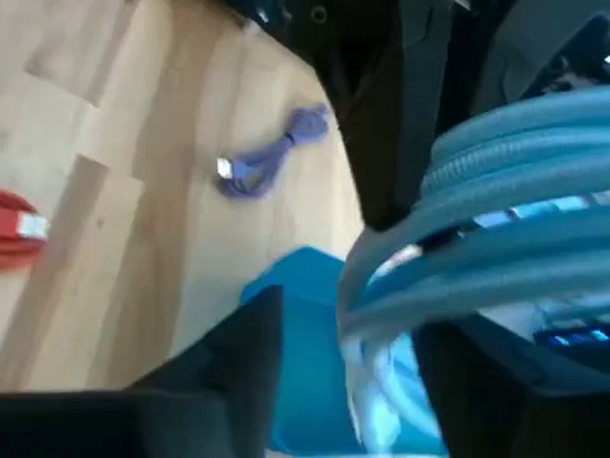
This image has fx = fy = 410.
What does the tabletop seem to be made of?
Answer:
Light-coloured wood
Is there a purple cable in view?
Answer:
Yes, a bundled purple cable is lying on the surface.
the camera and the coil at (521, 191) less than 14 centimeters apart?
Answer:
Yes
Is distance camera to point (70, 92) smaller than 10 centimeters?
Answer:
No
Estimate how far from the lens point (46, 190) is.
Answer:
24.3 centimeters.
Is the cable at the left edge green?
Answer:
No, the cable at the left edge is red.
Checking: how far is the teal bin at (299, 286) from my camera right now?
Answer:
29.4 centimeters, roughly.
